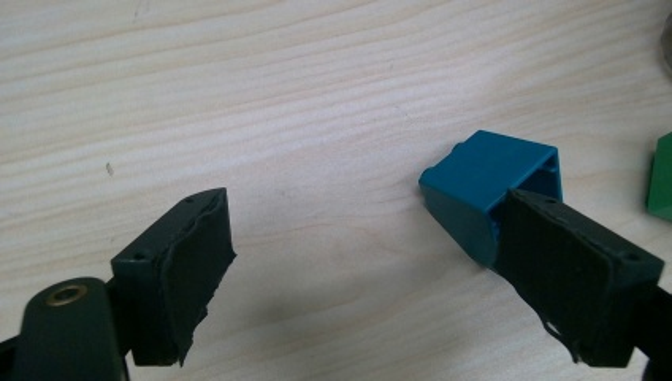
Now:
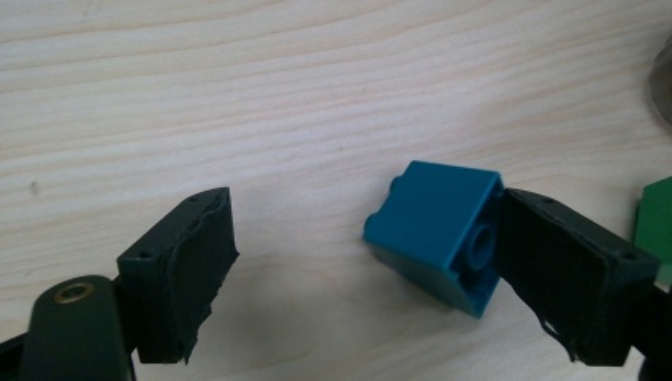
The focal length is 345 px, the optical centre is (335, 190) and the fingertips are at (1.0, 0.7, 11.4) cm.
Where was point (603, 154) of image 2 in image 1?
[617, 113]
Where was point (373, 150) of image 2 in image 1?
[403, 119]
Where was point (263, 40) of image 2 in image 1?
[296, 27]
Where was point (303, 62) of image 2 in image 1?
[334, 45]
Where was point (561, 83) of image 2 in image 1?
[576, 49]
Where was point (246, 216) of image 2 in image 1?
[294, 183]
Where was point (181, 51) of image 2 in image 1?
[222, 41]
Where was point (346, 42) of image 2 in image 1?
[372, 24]
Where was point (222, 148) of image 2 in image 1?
[268, 125]
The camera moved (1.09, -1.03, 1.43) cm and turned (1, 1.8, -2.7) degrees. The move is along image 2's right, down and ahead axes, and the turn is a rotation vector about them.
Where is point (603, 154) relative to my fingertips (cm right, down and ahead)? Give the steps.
Same point in image 1: (617, 113)
Lens distortion: small
Corrected for the turn = (617, 113) rotated by (-1, -1.8, 2.7) degrees = (602, 134)
Shift in y = 134 - 154 = -20 px
Pixels from centre = 134 - 190 = -56 px
Depth = (focal length * move down - pixels from centre * move ahead) / shift = (345 * (-1.03) - (-56) * 1.43) / (-20) = (-355.35 - (-80.08)) / (-20) = -275.27 / (-20) = 13.8 cm
Right of the camera = (x - centre x) * depth / focal length = (603 - 335) * 13.8 / 345 = 10.7 cm
Down from the camera = (y - centre y) * depth / focal length = (154 - 190) * 13.8 / 345 = -1.4 cm
From the fingertips = (right, down, depth) - fingertips = (10.7, -1.4, 13.8) - (1.0, 0.7, 11.4) = (9.7, -2.1, 2.4) cm
Would closing now pinch that exact spot? no
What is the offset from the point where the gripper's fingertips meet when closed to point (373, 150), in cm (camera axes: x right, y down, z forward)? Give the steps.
Same point in image 1: (403, 119)
Lens distortion: small
Corrected for the turn = (403, 119) rotated by (-1, -1.8, 2.7) degrees = (395, 129)
Shift in x = 395 - 373 = 22 px
Pixels from centre = 395 - 335 = 60 px
Depth = (focal length * move right - pixels from centre * move ahead) / shift = (345 * 1.09 - 60 * 1.43) / 22 = (376.05 - 85.8) / 22 = 290.25 / 22 = 13.2 cm
Right of the camera = (x - centre x) * depth / focal length = (373 - 335) * 13.2 / 345 = 1.5 cm
Down from the camera = (y - centre y) * depth / focal length = (150 - 190) * 13.2 / 345 = -1.5 cm
From the fingertips = (right, down, depth) - fingertips = (1.5, -1.5, 13.2) - (1.0, 0.7, 11.4) = (0.5, -2.2, 1.8) cm
Would closing now pinch that exact spot? no
